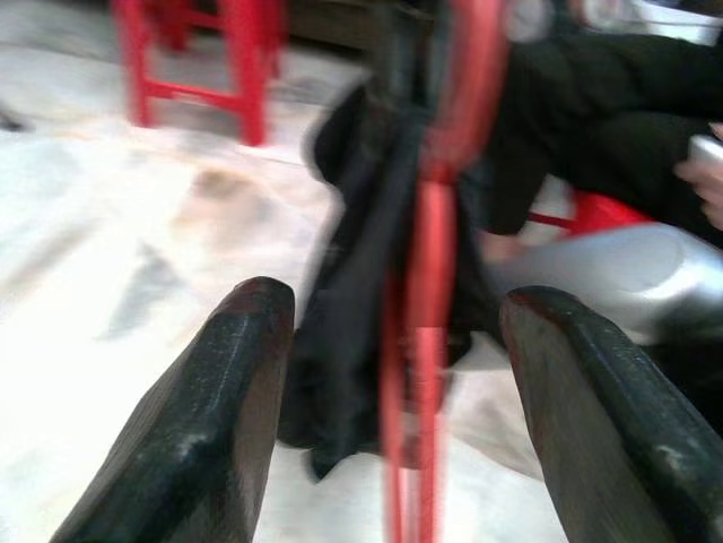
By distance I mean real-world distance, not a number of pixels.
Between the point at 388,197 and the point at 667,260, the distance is 23 cm.
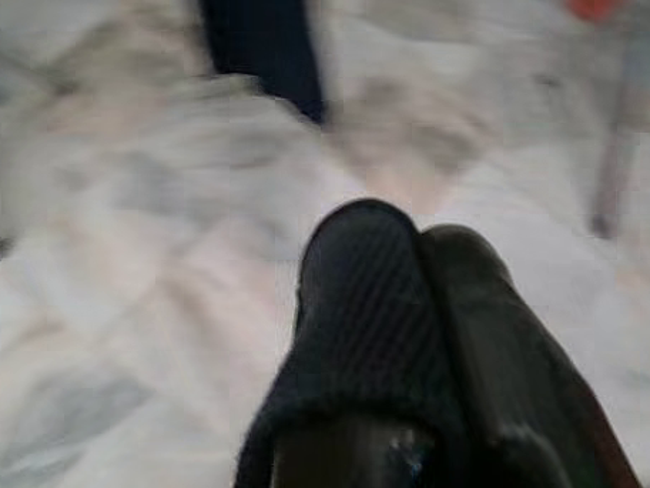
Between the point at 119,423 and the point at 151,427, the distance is 5 cm.
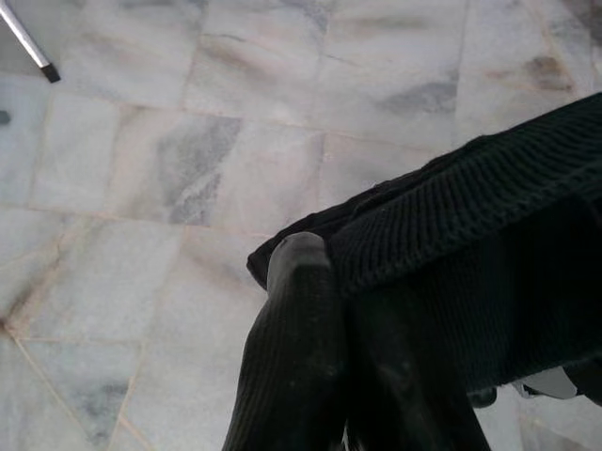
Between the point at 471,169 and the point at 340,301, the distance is 3 cm.
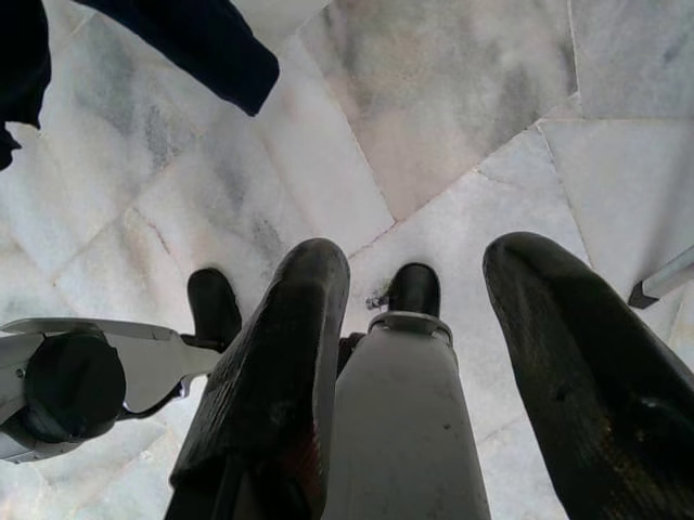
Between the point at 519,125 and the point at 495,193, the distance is 9 cm.
